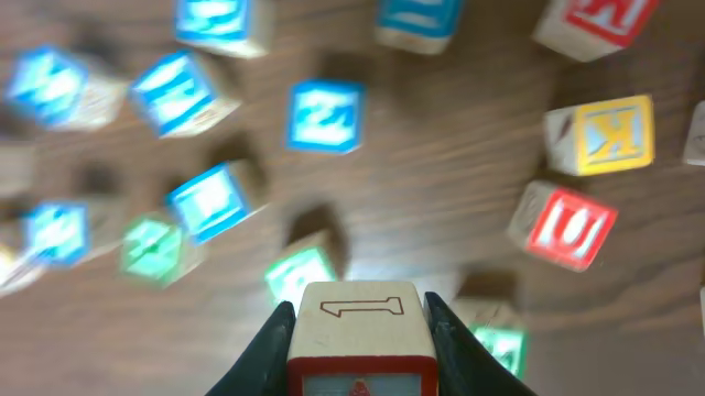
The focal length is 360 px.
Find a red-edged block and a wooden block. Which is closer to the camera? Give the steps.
Red-edged block: pixel (610, 18), depth ≈ 14.7 cm
Wooden block: pixel (360, 350), depth ≈ 7.2 cm
Compare the depths: 7.2 < 14.7
Answer: wooden block
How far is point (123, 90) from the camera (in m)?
0.209
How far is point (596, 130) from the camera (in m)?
0.155
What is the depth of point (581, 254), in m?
0.164
